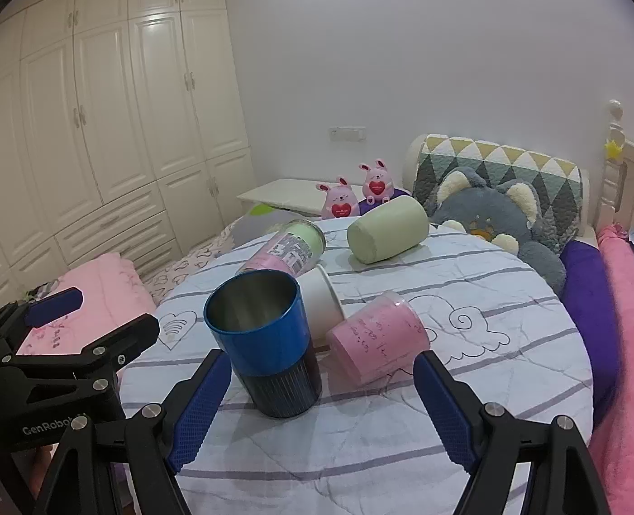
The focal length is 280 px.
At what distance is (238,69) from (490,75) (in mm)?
1694

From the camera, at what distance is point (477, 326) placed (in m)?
0.250

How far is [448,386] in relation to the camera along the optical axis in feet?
0.259

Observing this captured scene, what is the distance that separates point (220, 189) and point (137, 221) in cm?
65.7

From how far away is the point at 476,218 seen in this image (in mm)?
763

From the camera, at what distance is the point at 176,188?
169.5 centimetres

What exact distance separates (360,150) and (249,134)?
1.010 meters

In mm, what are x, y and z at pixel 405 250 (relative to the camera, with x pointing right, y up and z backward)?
(127, 11, -388)

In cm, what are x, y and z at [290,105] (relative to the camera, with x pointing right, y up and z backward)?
(-16.4, 95.0, -155.1)

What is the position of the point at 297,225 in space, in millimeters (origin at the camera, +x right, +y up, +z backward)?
(-26, 44, -374)

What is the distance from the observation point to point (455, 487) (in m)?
0.121

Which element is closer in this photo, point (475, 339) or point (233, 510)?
point (233, 510)

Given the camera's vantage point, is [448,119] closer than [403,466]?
No

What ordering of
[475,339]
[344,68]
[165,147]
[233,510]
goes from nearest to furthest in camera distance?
[233,510] → [475,339] → [344,68] → [165,147]

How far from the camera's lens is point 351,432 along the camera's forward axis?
18.0 cm

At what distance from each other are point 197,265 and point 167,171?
2.535ft

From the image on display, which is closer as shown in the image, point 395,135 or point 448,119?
point 448,119

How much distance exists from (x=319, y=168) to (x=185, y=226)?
3.296ft

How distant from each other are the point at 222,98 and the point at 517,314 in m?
2.127

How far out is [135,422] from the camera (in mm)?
58

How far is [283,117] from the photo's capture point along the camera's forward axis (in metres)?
1.634

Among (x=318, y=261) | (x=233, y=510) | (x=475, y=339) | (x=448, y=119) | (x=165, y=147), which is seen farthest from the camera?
(x=165, y=147)

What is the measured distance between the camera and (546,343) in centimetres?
20.6
